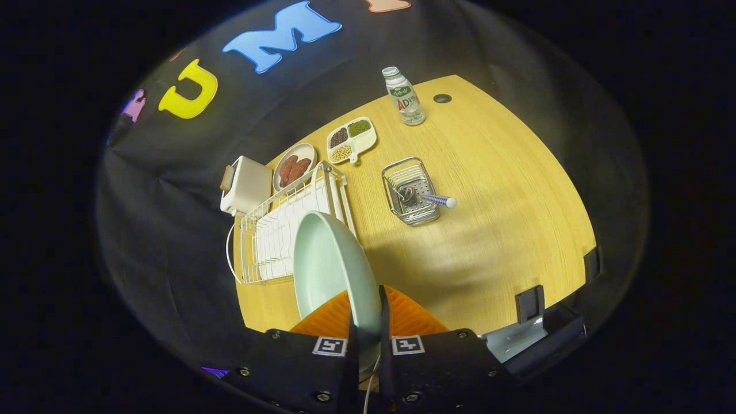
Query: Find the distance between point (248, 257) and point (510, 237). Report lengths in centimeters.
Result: about 79.6cm
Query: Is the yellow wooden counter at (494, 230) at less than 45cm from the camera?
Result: yes
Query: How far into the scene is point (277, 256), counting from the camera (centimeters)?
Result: about 50.2cm
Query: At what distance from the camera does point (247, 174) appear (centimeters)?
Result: about 53.7cm
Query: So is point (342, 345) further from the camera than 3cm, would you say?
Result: yes
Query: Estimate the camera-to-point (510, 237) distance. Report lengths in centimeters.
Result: about 27.2cm
